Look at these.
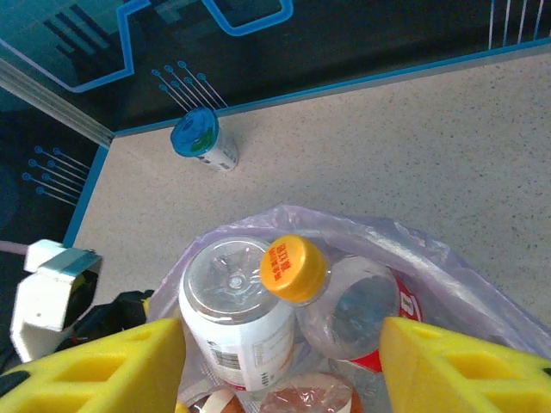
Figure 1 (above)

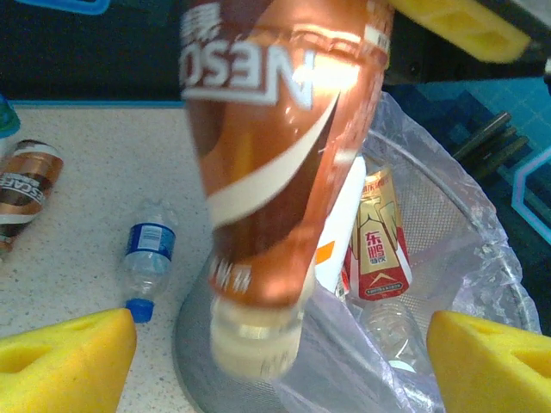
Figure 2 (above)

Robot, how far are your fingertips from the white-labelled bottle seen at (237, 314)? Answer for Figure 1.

8.8 cm

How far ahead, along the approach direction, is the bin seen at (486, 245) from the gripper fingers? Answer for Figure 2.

20.0 cm

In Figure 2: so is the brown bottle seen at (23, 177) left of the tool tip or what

yes

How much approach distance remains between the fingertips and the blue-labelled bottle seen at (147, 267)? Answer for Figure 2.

24.5 cm

